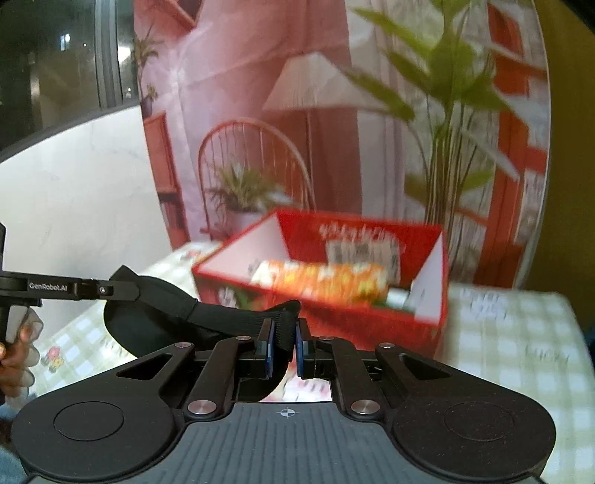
the spot at (346, 186) camera depth	589mm.
the open red cardboard box at (428, 324) distance to camera	218mm.
camera range to the orange-printed packet at (324, 279)	412mm.
farther from lens, the spot at (206, 43) or the spot at (419, 238)	The spot at (206, 43).
depth at the spot at (395, 205)	559mm.
